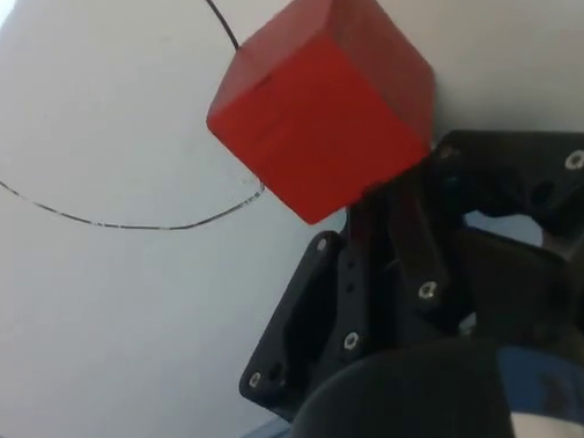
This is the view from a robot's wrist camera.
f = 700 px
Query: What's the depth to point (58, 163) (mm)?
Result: 294 millimetres from the camera.
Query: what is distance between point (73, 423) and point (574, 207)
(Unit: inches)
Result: They're about 14.2 inches apart.
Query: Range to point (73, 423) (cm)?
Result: I'd say 43.1 centimetres.
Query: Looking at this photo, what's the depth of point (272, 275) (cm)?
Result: Its depth is about 31.6 centimetres.
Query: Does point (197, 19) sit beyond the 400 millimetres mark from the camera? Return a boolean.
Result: false
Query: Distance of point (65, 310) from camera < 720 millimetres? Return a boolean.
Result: true
